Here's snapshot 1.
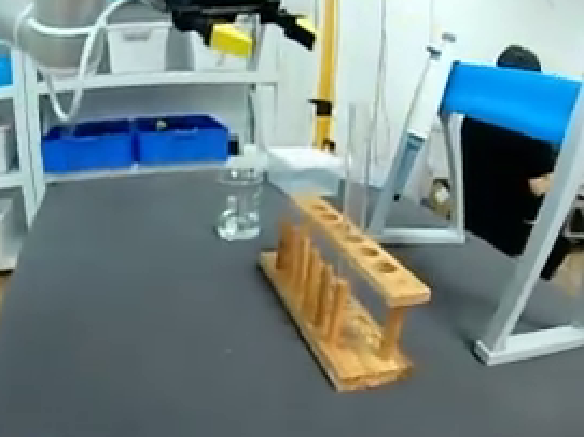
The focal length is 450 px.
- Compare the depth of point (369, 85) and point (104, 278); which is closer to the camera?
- point (104, 278)
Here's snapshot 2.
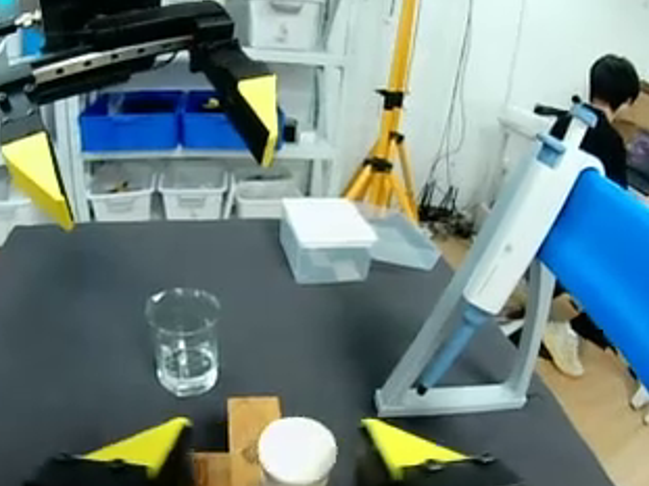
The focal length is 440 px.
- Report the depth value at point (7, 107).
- 0.154 m
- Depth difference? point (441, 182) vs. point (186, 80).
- 0.635 m
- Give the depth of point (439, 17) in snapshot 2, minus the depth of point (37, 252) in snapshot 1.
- 1.704 m
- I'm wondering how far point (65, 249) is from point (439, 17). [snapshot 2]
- 2.366 m
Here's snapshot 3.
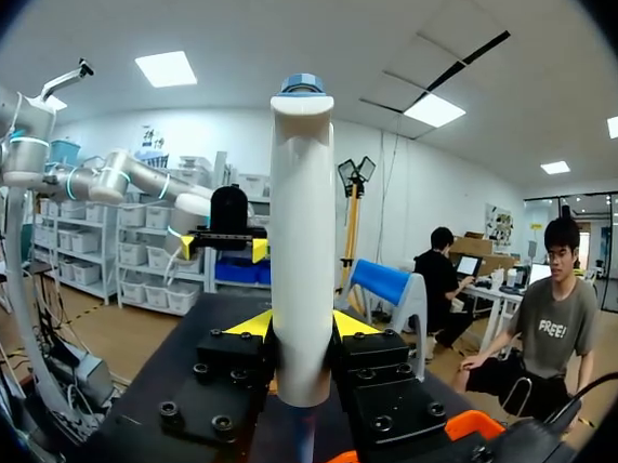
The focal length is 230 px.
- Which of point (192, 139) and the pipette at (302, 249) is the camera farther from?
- point (192, 139)
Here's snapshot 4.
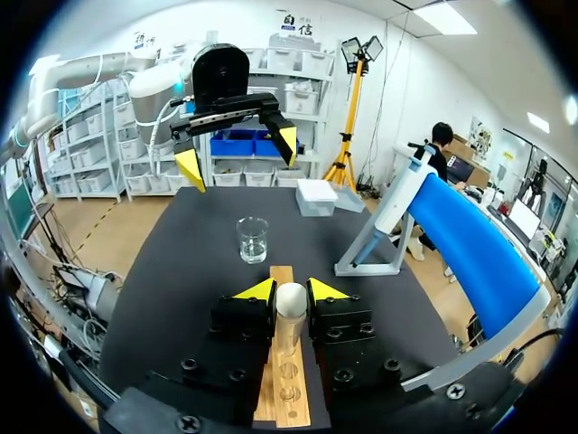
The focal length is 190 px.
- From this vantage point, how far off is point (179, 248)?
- 0.398 m
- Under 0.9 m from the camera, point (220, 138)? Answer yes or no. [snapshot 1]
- no
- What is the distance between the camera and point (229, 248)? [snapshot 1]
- 0.588 m
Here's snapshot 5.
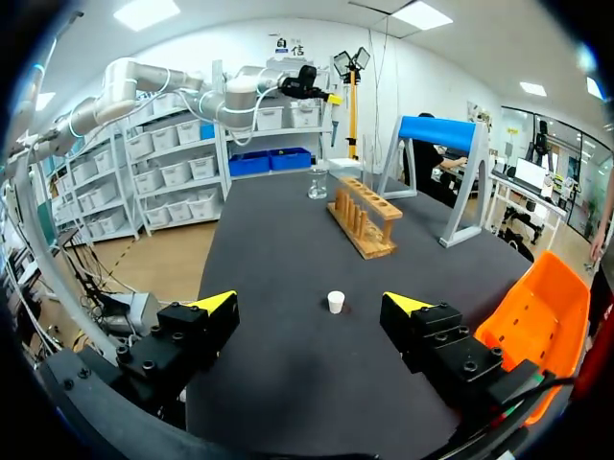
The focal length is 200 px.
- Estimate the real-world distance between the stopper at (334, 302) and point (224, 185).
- 2.022 m
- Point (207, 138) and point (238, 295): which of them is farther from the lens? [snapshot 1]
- point (207, 138)
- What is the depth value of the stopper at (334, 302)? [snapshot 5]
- 0.241 m
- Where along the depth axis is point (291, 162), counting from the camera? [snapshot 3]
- 0.077 m
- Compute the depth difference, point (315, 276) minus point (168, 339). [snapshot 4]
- 0.168 m
